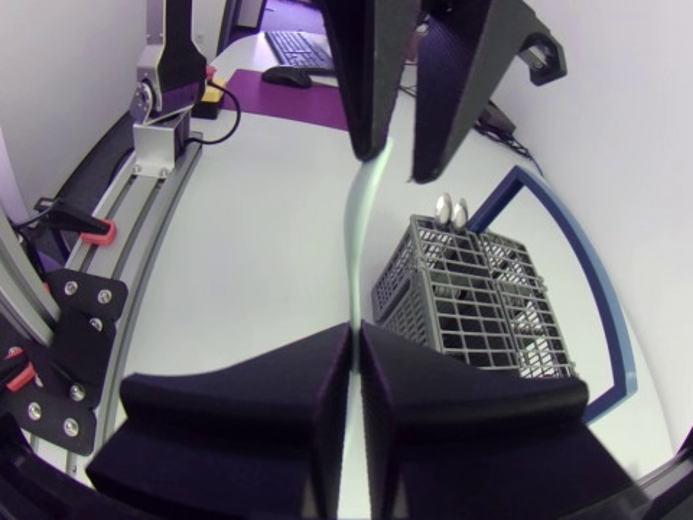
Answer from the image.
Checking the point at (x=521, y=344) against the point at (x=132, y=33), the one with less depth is the point at (x=521, y=344).
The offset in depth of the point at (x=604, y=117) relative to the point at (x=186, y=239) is 265 millimetres.
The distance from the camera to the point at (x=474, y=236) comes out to 305 millimetres.
